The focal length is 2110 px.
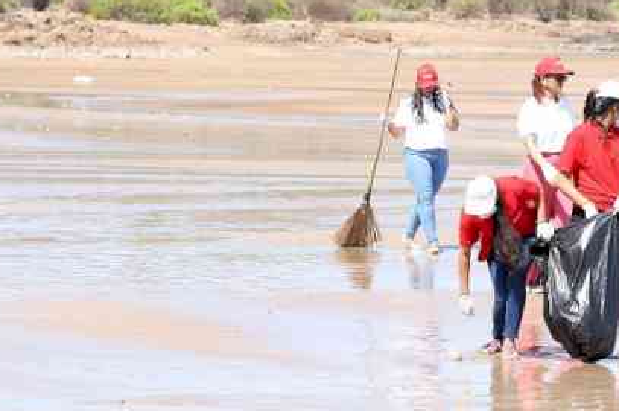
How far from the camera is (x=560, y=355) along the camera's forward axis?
1088 centimetres

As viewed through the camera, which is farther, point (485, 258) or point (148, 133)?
point (148, 133)

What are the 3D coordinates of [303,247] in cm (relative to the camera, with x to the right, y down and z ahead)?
(-5, 31, 1568)

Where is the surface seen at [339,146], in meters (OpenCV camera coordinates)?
(0.40, -0.77, 27.72)

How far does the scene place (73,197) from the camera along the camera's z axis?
64.0 ft

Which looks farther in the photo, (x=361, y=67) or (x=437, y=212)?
(x=361, y=67)

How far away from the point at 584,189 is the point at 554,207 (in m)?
1.85

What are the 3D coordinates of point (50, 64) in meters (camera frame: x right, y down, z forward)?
(-6.53, -3.55, 53.32)

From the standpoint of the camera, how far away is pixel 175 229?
16842 millimetres

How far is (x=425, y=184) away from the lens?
49.4 feet

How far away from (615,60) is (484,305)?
50.3 m

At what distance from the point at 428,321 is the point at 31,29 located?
5000cm

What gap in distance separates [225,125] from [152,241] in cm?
1616

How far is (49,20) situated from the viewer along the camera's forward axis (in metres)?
63.4

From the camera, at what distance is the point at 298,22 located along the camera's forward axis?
253ft

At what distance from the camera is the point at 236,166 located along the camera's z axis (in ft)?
78.7

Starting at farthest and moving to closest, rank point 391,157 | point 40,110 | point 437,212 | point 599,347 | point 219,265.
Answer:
point 40,110
point 391,157
point 437,212
point 219,265
point 599,347

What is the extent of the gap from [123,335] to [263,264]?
3.37 meters

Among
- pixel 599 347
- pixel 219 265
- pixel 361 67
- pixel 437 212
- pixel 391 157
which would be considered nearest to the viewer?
pixel 599 347

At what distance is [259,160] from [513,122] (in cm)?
984

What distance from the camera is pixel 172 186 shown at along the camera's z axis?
69.0 feet

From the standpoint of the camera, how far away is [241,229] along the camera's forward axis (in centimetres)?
1697

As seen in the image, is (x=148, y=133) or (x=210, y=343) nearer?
(x=210, y=343)
